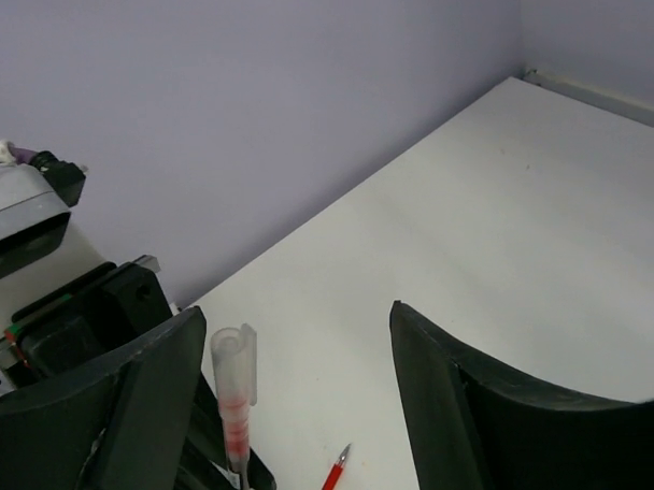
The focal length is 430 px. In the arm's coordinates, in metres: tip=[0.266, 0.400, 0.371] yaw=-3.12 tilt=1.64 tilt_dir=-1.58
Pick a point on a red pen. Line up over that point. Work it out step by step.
Red pen: pixel (337, 470)
Spot straight below the gripper: below the picture
Error right in the picture ~ -0.113 m
Error up in the picture ~ 0.061 m
Picture right, in the arm's axes = (cos(yaw), sin(yaw)) = (cos(-3.12), sin(-3.12)) = (-1.000, -0.022)
Picture up, in the arm's axes = (-sin(yaw), cos(yaw)) = (0.022, -1.000)
Move = error right * picture right + error up * picture up = -0.113 * (-1.000, -0.022) + 0.061 * (0.022, -1.000) = (0.114, -0.059) m
Goal = tip + move = (0.266, 0.400) + (0.114, -0.059) = (0.380, 0.341) m
Distance to move = sqrt(0.114**2 + (-0.059)**2) = 0.128 m
Already lined up (within 0.02 m)? 0.128 >= 0.02, so no
